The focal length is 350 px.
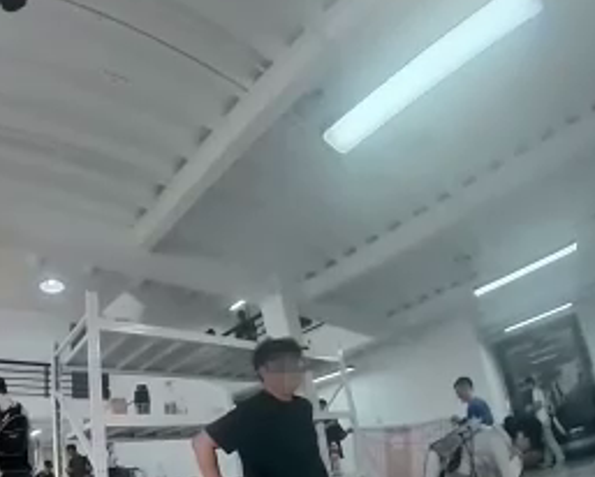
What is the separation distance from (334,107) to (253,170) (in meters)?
0.642

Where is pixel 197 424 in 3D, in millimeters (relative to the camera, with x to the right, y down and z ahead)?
(-425, 858, 1430)

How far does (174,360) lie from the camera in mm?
1935

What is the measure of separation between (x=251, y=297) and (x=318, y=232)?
0.844 m

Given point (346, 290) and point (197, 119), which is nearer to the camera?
point (197, 119)

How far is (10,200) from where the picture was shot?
6.009 feet

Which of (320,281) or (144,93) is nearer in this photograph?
(144,93)

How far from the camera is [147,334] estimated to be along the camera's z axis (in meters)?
1.515

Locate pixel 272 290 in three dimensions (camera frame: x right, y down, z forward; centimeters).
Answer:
(-23.2, 48.9, 344.0)

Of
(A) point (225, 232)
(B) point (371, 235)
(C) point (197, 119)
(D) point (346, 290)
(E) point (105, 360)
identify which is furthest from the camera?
(D) point (346, 290)

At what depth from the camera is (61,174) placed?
1.905 meters

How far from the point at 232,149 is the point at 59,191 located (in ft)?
3.763

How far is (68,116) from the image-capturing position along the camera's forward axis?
1664 millimetres

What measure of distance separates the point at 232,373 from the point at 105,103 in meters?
1.959

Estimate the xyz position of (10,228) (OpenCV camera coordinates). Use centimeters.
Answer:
(-171.4, -19.7, 173.8)

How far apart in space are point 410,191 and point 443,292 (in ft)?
8.194

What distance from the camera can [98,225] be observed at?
2.221m

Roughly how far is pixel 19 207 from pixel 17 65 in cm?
96.6

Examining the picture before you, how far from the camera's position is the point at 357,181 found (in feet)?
9.376

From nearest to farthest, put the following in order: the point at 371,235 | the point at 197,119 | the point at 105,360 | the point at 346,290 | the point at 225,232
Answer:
1. the point at 105,360
2. the point at 197,119
3. the point at 225,232
4. the point at 371,235
5. the point at 346,290

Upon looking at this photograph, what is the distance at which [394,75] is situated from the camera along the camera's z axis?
1.697 meters

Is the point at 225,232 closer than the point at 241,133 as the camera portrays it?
No

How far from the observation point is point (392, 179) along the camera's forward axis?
2.948m
